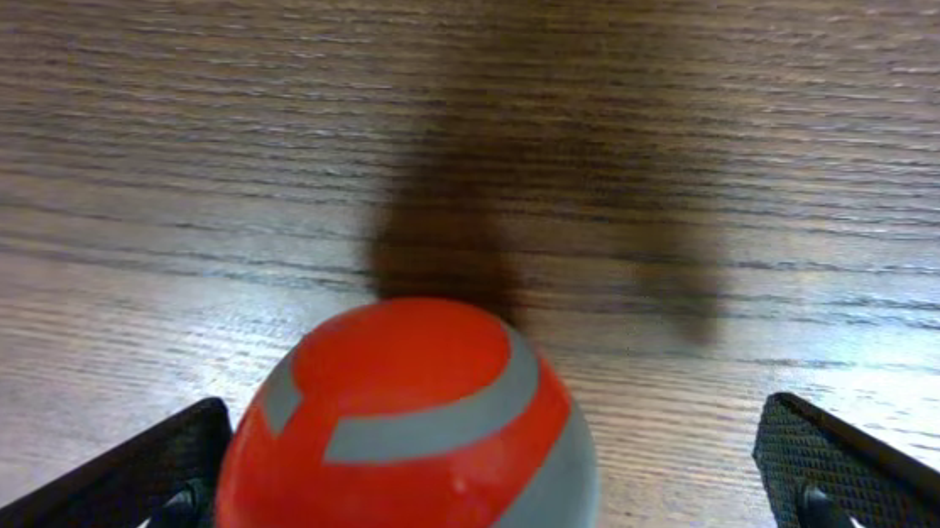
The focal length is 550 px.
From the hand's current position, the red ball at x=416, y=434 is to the left.
